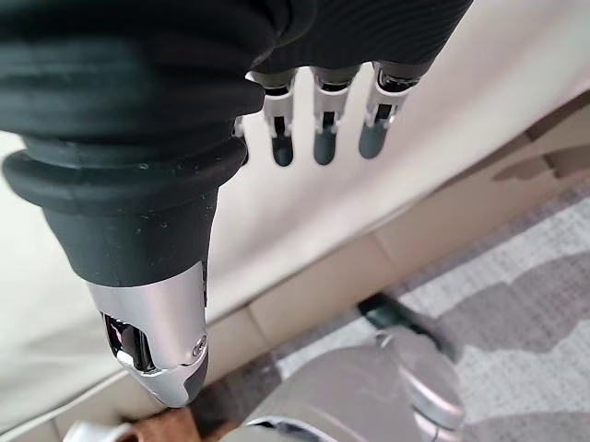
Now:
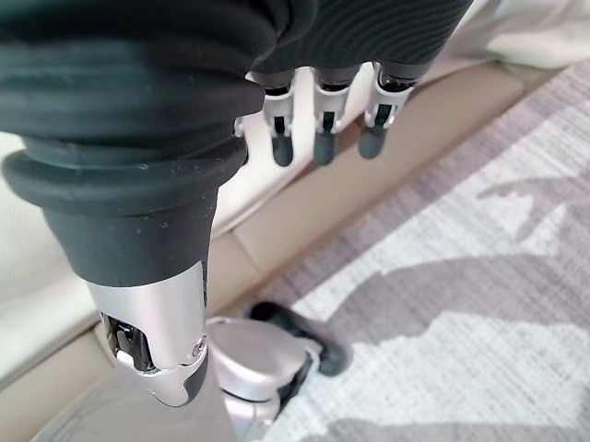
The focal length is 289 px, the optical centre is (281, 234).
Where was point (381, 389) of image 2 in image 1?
[491, 390]
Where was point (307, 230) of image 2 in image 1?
[455, 240]
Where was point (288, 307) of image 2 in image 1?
[394, 298]
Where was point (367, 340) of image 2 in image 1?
[480, 341]
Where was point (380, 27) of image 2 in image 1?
on the gripper
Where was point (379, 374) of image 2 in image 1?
[491, 375]
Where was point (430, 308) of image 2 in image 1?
[555, 318]
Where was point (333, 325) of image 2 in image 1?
[443, 322]
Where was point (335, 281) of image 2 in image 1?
[448, 279]
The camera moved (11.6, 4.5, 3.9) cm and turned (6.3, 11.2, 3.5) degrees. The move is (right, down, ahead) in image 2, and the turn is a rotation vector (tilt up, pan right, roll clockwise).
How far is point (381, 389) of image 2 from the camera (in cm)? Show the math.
Same point in image 1: (491, 390)
Lens distortion: small
Without the rotation = (491, 390) rotated by (-6.3, -11.2, -3.5) degrees = (433, 401)
Disparity in x = 433 - 381 = 52 px
Pixels from centre = 433 - 281 = 152 px
Depth = (focal length * move right - pixels from centre * move ahead) / disparity = (289 * 11.6 - 152 * 3.9) / 52 = (3352.4 - 592.8) / 52 = 2759.6 / 52 = 53.1 cm
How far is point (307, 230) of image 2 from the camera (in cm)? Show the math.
Same point in image 1: (455, 240)
Lens distortion: small
Without the rotation = (455, 240) rotated by (-6.3, -11.2, -3.5) degrees = (387, 262)
Disparity in x = 387 - 307 = 80 px
Pixels from centre = 387 - 281 = 106 px
Depth = (focal length * move right - pixels from centre * move ahead) / disparity = (289 * 11.6 - 106 * 3.9) / 80 = (3352.4 - 413.4) / 80 = 2939 / 80 = 36.7 cm
